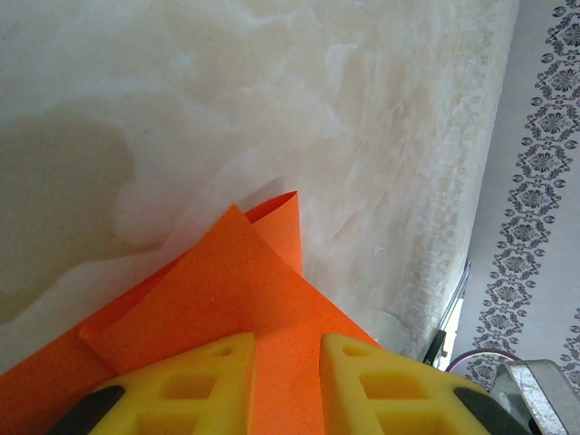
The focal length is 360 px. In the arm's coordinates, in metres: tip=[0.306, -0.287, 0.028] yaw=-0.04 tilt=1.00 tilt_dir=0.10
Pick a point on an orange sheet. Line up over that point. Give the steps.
Orange sheet: pixel (238, 283)
Going straight down, the gripper lands at: (267, 342)
Offset right in the picture ≈ -0.009 m
Offset up in the picture ≈ 0.022 m
Picture right, in the arm's axes = (cos(yaw), sin(yaw)) = (cos(-0.04), sin(-0.04)) = (0.999, -0.040)
Picture up, in the arm's axes = (-sin(yaw), cos(yaw)) = (0.040, 0.999)
Move = offset right × picture right + offset up × picture up = -0.009 × (0.999, -0.040) + 0.022 × (0.040, 0.999) = (-0.008, 0.022) m
Target = tip + move = (0.306, -0.287) + (-0.008, 0.022) = (0.298, -0.265) m
Length of the move = √((-0.008)² + 0.022²) = 0.023 m
Lined up already (within 0.02 m)? 0.023 ≥ 0.02, so no
